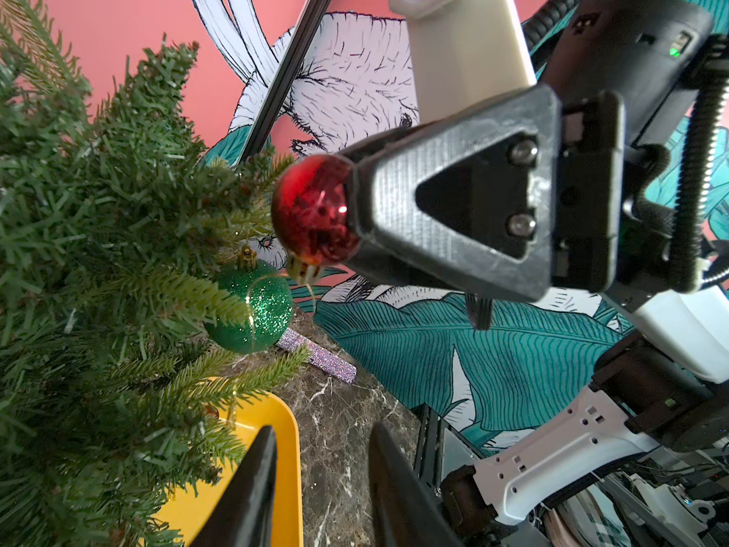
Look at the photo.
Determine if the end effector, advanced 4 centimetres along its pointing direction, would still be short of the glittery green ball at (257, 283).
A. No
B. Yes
B
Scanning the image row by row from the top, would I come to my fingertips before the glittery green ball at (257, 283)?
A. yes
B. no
B
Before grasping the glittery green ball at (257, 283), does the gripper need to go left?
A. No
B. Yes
B
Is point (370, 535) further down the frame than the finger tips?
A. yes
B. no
A
